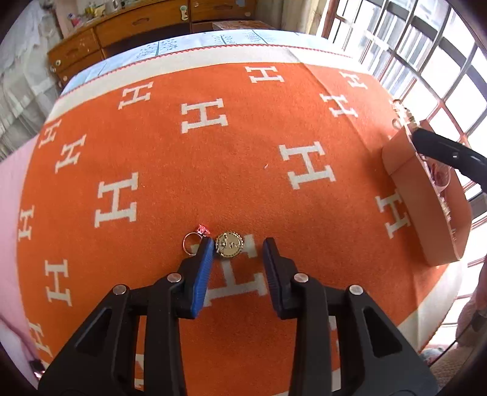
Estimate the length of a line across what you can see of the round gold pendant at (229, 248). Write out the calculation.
Real size ≈ 1.9 cm
Edge pixels: (227, 231), (231, 258)
Size in the image = √((231 − 227)² + (258 − 231)²) = 27 px
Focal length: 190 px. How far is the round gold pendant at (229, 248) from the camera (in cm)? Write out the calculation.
Depth = focal length × real size / size in the image = 190 × 1.9 / 27 = 13.4 cm
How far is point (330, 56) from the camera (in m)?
0.28
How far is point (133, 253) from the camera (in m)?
0.12
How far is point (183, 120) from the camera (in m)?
0.17
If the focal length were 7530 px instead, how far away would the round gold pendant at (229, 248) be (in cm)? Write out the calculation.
Depth = focal length × real size / size in the image = 7530 × 1.9 / 27 = 529.9 cm
